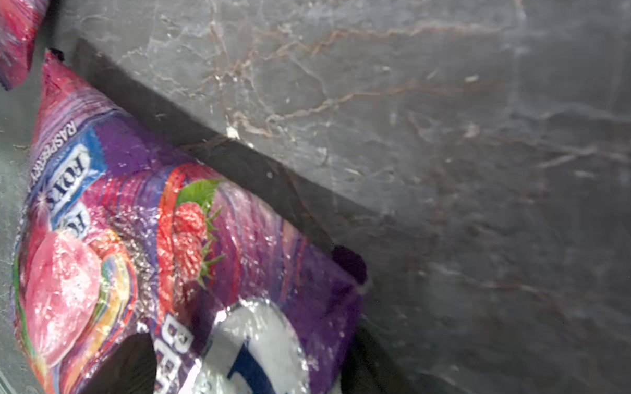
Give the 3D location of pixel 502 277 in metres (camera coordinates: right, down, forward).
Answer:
(0.040, 0.016, 0.089)

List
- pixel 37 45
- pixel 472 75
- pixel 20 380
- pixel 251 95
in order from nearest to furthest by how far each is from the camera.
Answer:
pixel 472 75 < pixel 251 95 < pixel 37 45 < pixel 20 380

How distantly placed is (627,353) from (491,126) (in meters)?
0.047

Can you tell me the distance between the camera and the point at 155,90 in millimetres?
117

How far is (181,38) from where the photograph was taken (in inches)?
4.26

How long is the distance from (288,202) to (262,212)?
0.045 ft

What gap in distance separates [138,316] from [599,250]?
0.114m

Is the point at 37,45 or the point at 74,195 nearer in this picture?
the point at 74,195

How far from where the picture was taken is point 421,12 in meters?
0.083

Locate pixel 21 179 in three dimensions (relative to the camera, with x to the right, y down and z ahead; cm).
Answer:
(-16.1, -0.8, 16.5)

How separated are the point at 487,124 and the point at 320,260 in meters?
0.046

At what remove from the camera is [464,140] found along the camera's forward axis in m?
0.085

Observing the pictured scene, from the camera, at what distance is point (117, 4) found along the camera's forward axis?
0.116 meters

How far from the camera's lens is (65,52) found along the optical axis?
13.3 centimetres

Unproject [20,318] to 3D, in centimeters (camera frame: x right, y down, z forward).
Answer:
(-11.4, 4.4, 12.0)

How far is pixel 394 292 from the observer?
98mm

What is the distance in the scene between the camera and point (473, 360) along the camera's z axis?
0.095 meters

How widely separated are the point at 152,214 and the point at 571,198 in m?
0.100

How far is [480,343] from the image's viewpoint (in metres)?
0.093

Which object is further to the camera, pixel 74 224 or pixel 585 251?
pixel 74 224

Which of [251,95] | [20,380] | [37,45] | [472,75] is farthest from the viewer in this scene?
[20,380]

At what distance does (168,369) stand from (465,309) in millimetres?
82

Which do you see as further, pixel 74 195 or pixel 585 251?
pixel 74 195
